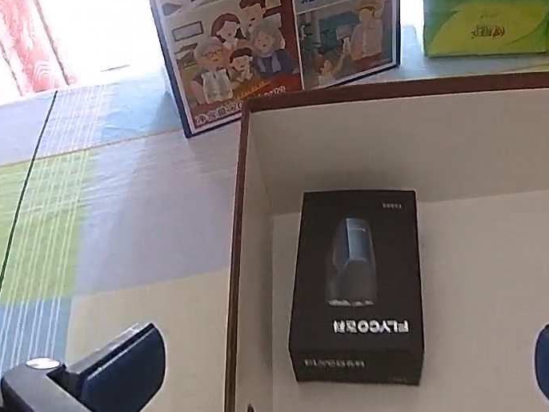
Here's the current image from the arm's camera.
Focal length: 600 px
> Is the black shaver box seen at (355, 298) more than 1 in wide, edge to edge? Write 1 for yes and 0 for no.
1
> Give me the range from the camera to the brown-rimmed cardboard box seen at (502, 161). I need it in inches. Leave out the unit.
17
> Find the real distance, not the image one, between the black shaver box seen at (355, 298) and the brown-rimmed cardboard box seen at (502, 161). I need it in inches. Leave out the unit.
6
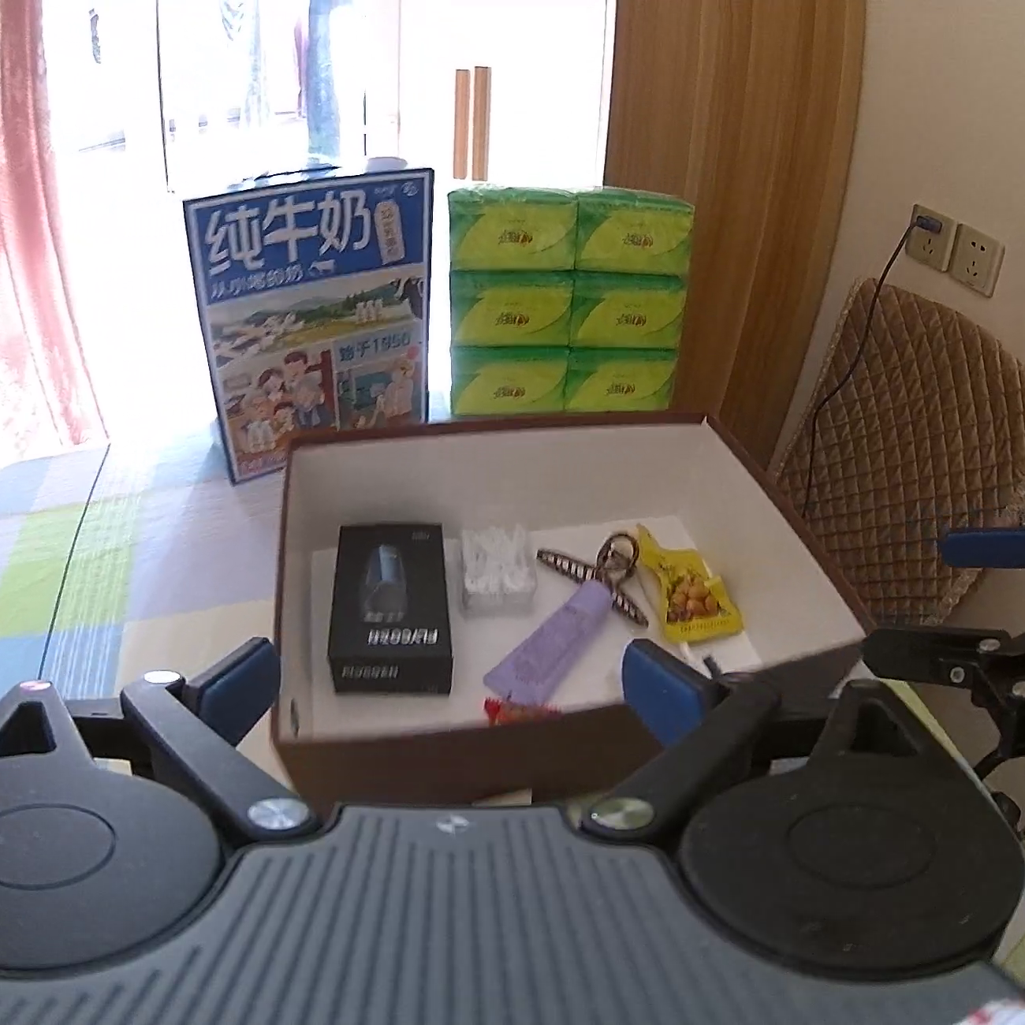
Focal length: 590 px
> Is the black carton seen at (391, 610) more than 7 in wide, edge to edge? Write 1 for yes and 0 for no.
0
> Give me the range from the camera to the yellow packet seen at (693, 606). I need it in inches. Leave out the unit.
17
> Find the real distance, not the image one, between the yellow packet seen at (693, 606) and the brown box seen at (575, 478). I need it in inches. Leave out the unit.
6
